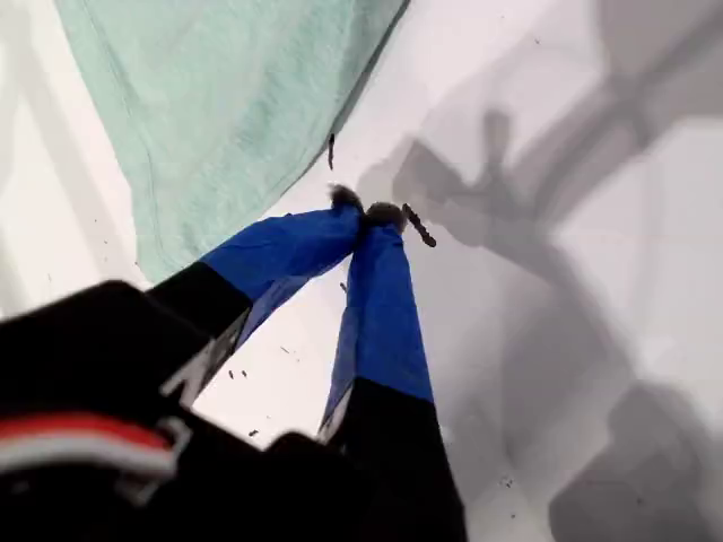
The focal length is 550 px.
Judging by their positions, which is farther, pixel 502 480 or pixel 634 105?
pixel 502 480

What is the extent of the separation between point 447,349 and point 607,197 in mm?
70

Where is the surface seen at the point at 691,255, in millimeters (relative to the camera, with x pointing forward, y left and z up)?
(132, -79, 4)

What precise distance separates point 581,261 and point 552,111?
0.040 metres

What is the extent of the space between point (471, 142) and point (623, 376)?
76 millimetres

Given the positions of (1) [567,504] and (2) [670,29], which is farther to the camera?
(1) [567,504]

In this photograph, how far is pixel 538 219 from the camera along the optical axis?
0.497 ft

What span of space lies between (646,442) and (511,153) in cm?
8.7

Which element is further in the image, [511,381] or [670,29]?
[511,381]

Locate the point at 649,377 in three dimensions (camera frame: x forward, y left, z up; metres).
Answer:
(0.147, -0.076, -0.028)

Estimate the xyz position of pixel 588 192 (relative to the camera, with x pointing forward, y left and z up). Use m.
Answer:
(0.142, -0.058, 0.020)

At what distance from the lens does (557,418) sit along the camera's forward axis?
0.545 feet

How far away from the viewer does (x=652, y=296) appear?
140 millimetres

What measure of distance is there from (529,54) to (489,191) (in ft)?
0.120

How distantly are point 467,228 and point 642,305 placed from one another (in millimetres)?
51

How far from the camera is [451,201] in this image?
16.6 centimetres

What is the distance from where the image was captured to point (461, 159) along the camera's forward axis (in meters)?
0.160

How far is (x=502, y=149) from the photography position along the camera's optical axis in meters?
0.152

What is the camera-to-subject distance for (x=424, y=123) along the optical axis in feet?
0.539

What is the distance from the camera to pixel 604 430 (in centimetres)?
15.9

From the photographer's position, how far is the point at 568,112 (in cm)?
13.9
